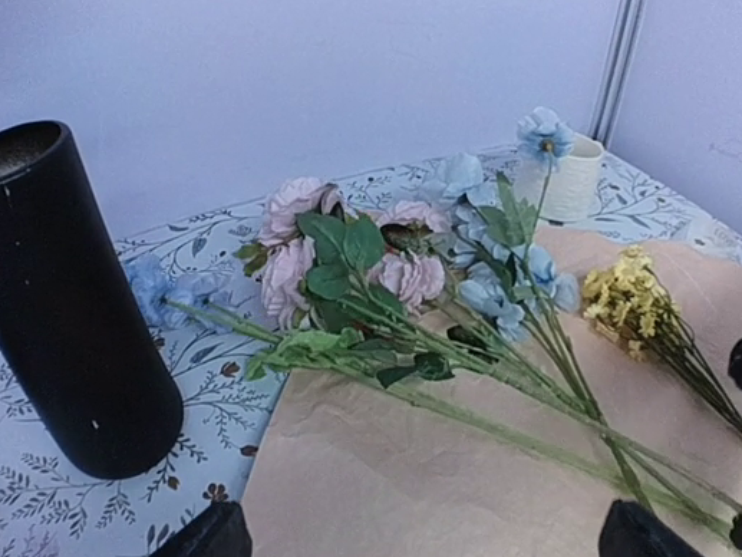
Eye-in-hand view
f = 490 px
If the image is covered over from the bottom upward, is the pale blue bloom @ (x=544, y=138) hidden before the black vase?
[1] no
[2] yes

1

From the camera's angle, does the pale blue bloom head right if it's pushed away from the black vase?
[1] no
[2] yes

2

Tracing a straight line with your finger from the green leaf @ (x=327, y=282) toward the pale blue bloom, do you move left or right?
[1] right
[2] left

1

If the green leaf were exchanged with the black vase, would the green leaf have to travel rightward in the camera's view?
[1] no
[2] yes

1

